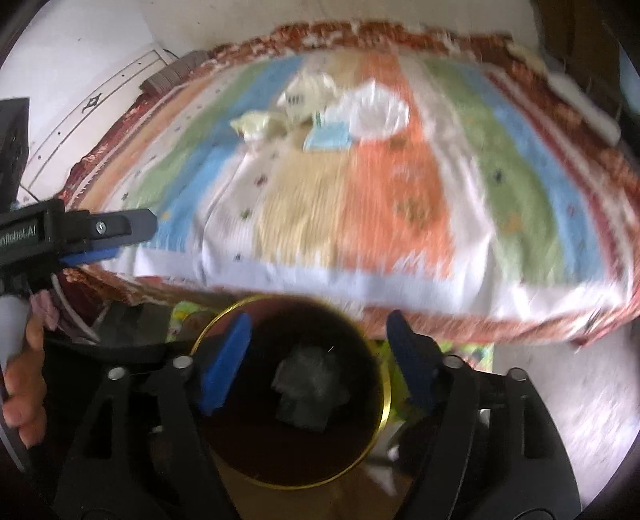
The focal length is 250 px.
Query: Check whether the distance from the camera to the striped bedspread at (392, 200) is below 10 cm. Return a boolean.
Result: False
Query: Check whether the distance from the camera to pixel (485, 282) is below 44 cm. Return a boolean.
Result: True
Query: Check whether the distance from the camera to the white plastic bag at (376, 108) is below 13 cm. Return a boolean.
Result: False
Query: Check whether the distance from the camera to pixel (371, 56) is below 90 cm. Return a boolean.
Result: True
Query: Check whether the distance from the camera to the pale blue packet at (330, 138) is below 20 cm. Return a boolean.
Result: False
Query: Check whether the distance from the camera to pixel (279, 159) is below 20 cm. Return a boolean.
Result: False
